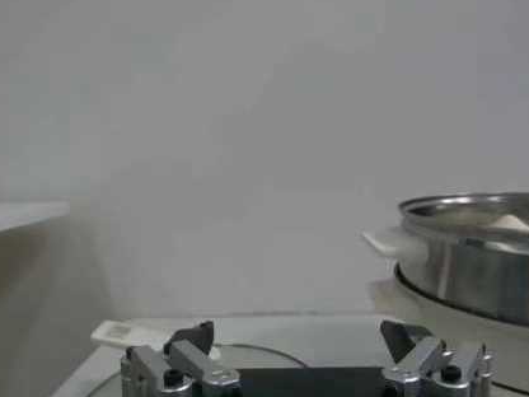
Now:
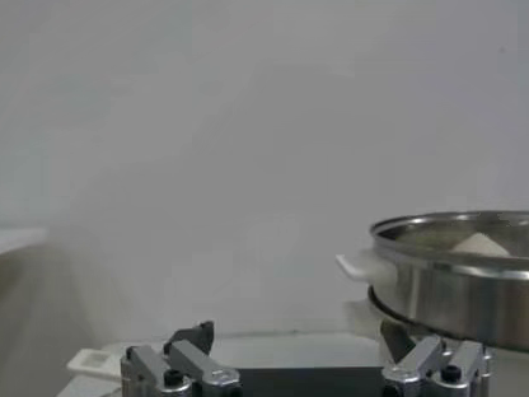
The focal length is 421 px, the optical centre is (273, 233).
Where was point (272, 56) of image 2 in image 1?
[298, 29]
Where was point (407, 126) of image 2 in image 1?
[435, 104]
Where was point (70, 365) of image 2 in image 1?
[93, 336]
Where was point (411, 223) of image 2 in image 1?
[441, 203]
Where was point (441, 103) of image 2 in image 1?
[472, 81]
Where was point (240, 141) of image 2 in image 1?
[263, 117]
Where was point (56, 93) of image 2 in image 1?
[79, 65]
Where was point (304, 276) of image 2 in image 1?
[324, 256]
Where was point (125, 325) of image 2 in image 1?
[144, 300]
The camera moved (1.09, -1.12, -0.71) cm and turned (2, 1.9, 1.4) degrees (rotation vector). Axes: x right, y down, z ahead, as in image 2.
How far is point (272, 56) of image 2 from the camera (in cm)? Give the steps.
Match in image 1: (298, 29)
Lens distortion: small
With the camera's turn undone = (298, 29) rotated by (-2, -1.9, -1.4) degrees = (279, 47)
Parallax in y = 47 - 56 = -9 px, too small to triangulate
Estimated depth ≈ 66.4 cm
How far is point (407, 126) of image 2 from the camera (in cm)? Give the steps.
Match in image 1: (435, 104)
Lens distortion: small
With the camera's turn undone = (435, 104) rotated by (-2, -1.9, -1.4) degrees = (415, 118)
Parallax in x = 415 - 407 = 8 px, too small to triangulate
Estimated depth ≈ 68.2 cm
